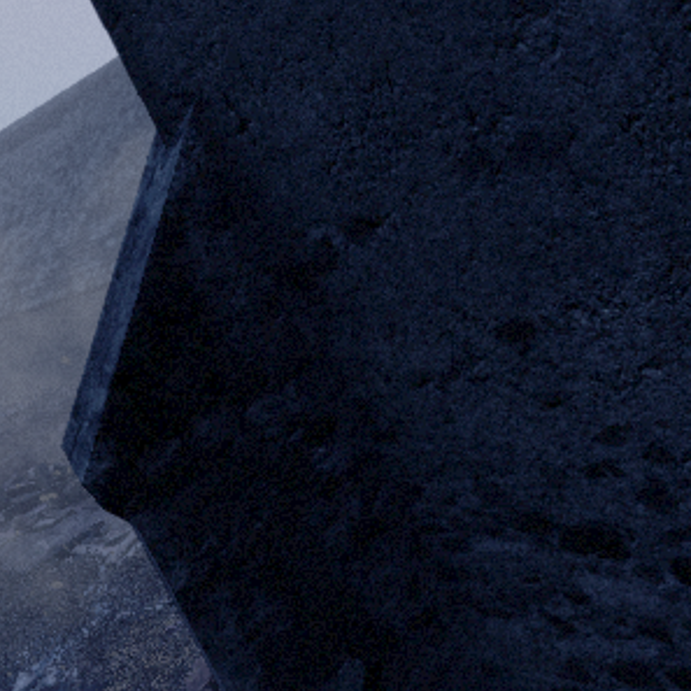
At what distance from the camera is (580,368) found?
2.69 m

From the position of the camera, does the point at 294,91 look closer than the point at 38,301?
Yes

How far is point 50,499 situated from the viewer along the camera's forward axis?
1491cm

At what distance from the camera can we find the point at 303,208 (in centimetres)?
299

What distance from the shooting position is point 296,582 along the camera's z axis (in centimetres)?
334

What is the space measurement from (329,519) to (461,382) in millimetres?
918

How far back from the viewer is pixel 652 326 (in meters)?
2.46

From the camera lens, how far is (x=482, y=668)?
3898 mm

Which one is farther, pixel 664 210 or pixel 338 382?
pixel 338 382

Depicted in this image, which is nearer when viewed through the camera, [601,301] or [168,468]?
[601,301]

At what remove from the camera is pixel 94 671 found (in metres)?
8.97

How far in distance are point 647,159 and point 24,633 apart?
11.1 m

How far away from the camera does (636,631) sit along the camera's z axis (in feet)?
10.5

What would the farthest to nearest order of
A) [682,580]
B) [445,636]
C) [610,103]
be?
[445,636], [682,580], [610,103]

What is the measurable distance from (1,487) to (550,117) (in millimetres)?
16618

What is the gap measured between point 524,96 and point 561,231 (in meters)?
0.47

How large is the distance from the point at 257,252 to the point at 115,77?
25935mm

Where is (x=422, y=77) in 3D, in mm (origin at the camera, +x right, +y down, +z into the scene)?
(266, -902, 2454)

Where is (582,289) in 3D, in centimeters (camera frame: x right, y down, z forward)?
(84, -20, 253)

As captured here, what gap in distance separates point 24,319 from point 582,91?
25730 mm

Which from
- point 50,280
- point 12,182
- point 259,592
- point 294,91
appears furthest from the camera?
point 12,182

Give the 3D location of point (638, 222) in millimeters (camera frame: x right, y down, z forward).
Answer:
(951, -400, 2311)

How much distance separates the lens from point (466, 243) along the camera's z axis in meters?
2.68
